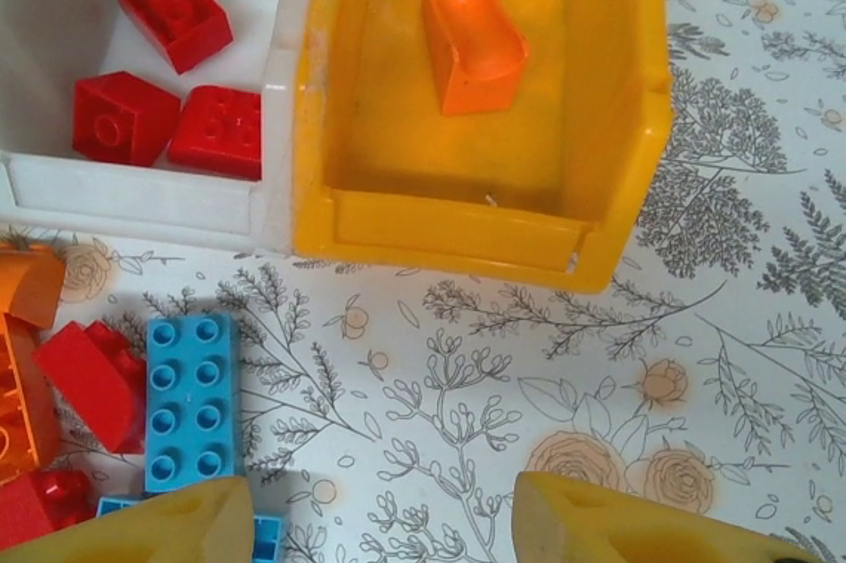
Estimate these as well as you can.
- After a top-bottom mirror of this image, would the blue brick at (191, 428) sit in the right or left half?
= left
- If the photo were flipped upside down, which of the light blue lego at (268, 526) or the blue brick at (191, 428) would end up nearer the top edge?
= the light blue lego
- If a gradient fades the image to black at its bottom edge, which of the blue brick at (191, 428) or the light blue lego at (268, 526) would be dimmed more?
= the light blue lego
